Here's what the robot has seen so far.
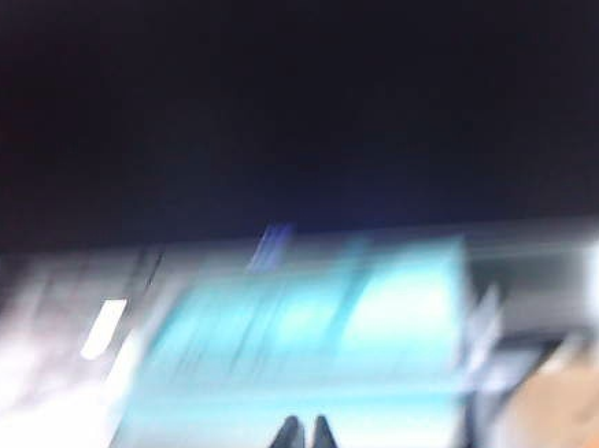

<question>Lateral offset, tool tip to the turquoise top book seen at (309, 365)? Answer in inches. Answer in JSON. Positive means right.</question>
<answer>{"right_in": -1.6}</answer>
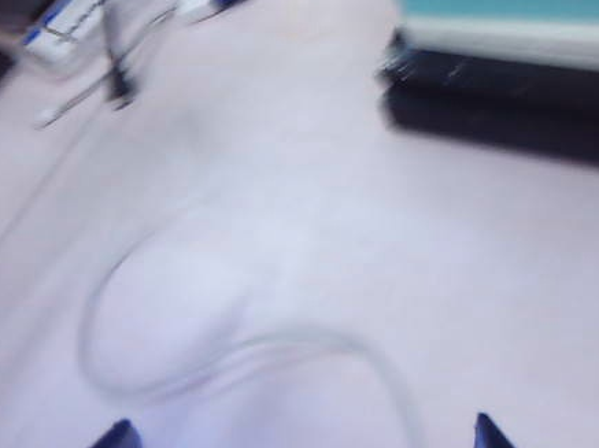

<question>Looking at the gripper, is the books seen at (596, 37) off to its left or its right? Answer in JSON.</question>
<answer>{"answer": "right"}</answer>
